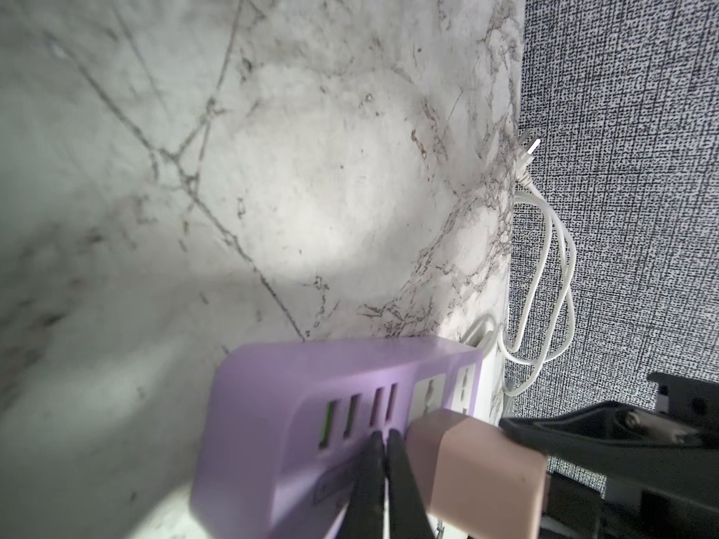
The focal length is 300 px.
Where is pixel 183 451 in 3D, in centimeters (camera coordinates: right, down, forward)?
(-3.8, 3.7, 6.7)

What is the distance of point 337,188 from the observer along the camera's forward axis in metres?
0.095

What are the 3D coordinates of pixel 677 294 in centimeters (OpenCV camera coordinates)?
(39.1, 2.8, 34.5)

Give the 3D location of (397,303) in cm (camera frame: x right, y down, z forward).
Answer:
(1.8, 1.5, 13.7)

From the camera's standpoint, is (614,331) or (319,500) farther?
(614,331)

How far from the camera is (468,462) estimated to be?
0.329 ft

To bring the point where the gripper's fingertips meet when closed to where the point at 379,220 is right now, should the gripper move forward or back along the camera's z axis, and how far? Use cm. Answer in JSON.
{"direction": "forward", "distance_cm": 2.2}

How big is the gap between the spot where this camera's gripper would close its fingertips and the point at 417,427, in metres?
0.023

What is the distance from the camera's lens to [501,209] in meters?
0.257

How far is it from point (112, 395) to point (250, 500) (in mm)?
32

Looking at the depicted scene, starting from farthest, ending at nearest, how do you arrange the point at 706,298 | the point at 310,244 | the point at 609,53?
the point at 706,298
the point at 609,53
the point at 310,244

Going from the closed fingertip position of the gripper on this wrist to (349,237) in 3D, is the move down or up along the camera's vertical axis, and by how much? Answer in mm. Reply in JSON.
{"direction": "up", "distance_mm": 62}

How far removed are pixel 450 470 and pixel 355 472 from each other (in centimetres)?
4.0

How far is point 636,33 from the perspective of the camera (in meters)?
0.287

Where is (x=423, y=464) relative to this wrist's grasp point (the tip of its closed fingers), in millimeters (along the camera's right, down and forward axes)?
(18, 14, 12)

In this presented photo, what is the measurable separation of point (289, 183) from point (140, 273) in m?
0.039

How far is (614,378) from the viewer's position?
42.6 cm

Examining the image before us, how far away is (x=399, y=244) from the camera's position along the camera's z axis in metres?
0.130

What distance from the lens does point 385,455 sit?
81 mm

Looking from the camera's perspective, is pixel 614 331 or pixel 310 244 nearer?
pixel 310 244

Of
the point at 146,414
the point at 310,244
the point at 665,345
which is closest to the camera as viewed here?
the point at 146,414

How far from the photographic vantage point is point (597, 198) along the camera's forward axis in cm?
35.7

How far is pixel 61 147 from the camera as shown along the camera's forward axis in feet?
0.157

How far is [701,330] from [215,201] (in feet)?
1.757

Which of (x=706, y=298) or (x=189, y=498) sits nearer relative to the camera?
(x=189, y=498)

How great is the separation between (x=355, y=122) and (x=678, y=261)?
44.7cm
